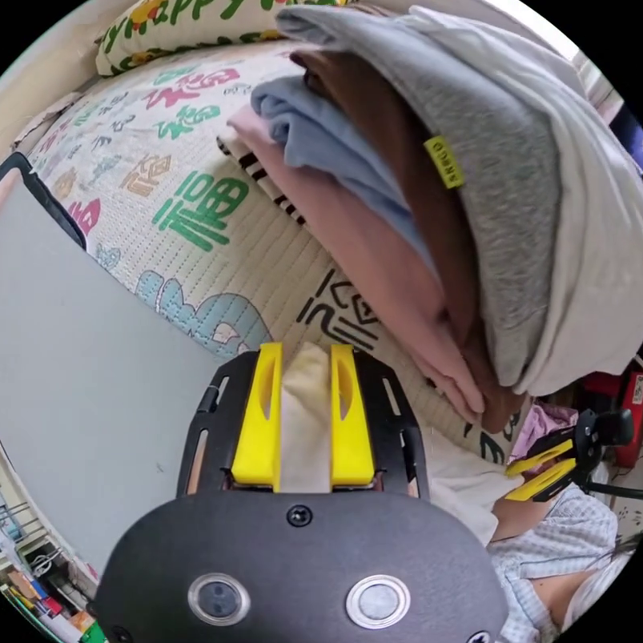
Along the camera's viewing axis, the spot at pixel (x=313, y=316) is 202 mm out.
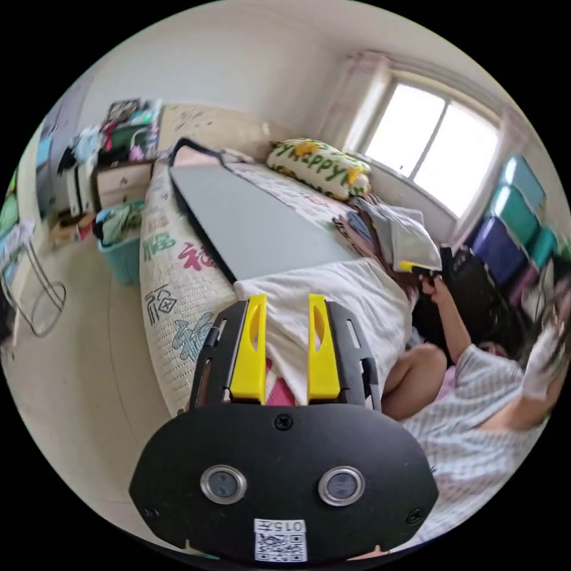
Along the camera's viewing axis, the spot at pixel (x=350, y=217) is 760 mm out.
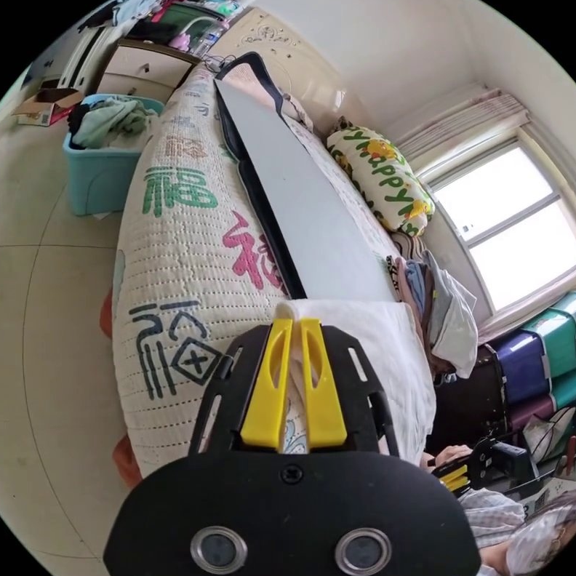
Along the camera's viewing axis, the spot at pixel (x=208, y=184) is 269 mm out.
